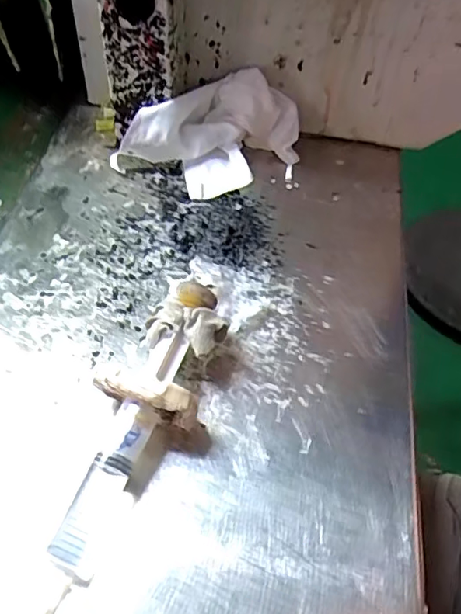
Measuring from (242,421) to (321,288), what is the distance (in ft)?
0.31

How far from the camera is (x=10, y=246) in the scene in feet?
1.01

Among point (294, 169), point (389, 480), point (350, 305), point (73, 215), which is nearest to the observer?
point (389, 480)

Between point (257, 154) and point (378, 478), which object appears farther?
point (257, 154)

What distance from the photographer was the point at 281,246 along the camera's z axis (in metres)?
0.32

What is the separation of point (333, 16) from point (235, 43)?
61 millimetres

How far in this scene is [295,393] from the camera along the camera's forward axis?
0.863 feet

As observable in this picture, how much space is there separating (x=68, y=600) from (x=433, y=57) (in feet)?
1.13

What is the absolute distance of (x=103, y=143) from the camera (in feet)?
1.21

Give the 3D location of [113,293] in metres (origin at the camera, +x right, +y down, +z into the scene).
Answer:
(-0.063, -0.007, 0.293)

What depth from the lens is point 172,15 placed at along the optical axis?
0.29 meters

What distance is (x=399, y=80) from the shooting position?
34.7 centimetres

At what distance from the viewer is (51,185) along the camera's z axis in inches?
13.40

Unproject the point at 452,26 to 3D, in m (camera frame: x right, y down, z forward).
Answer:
(0.129, -0.163, 0.315)

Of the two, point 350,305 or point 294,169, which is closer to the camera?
point 350,305

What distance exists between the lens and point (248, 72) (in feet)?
1.13

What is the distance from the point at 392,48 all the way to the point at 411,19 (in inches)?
0.78

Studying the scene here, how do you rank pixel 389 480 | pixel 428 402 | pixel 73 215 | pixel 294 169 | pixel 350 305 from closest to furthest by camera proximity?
pixel 389 480, pixel 350 305, pixel 73 215, pixel 294 169, pixel 428 402

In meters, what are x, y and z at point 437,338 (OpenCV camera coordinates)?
(0.447, 0.067, 1.174)

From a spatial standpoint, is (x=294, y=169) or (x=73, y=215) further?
(x=294, y=169)

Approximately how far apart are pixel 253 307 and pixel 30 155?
0.22 metres

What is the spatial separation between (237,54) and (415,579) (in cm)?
30.6

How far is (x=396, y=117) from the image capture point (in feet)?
1.20
